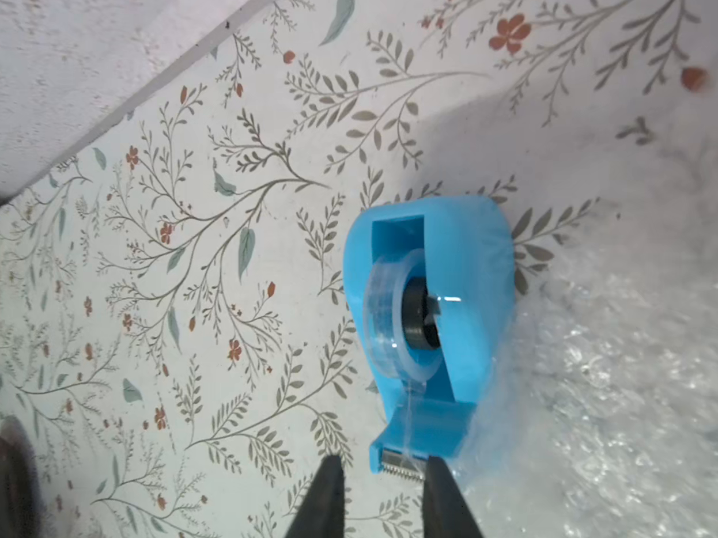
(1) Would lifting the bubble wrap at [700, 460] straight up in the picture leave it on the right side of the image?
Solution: Yes.
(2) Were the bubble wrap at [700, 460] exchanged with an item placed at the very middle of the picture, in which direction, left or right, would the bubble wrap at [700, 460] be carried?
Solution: Left.
